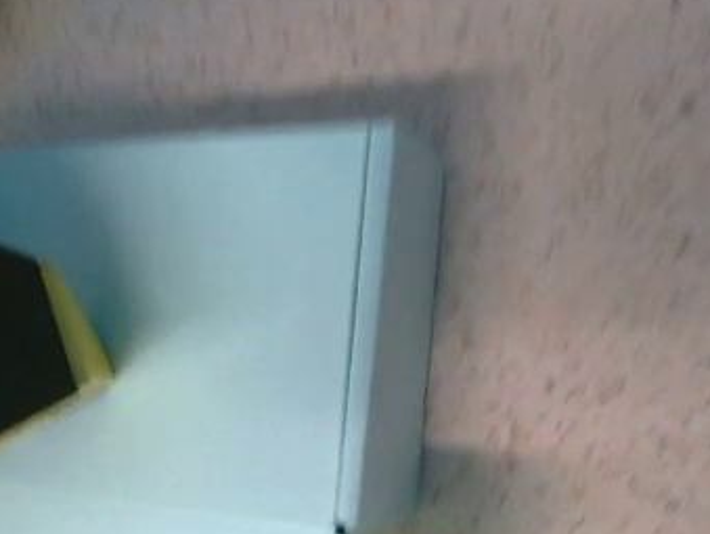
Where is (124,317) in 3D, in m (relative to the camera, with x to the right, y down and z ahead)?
(-0.063, 0.014, 0.233)

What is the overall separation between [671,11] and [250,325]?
142mm

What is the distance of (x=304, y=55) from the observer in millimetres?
274

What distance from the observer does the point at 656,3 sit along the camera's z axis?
0.225 metres

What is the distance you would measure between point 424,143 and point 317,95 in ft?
0.138

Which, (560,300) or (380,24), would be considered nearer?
(560,300)

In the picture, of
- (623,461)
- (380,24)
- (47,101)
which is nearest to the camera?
(623,461)

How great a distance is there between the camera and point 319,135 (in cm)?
21.6

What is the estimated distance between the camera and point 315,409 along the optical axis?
0.658 feet

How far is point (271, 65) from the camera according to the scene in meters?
0.280

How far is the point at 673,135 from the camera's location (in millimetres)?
216

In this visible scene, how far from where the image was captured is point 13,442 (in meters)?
0.243

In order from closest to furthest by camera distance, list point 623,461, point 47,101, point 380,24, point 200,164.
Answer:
point 623,461
point 200,164
point 380,24
point 47,101

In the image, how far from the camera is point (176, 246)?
22.9cm

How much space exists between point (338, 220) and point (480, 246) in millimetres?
49

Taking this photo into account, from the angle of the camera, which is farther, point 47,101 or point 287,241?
point 47,101

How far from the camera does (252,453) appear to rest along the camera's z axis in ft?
0.677

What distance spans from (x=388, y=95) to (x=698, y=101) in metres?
0.092

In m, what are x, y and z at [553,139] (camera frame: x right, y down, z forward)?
(0.056, -0.036, 0.231)

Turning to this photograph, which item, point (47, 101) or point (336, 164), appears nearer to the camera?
point (336, 164)

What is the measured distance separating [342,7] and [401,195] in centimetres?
8.9

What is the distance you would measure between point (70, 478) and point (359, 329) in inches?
3.79

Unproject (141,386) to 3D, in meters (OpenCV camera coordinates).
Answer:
(-0.057, 0.032, 0.226)
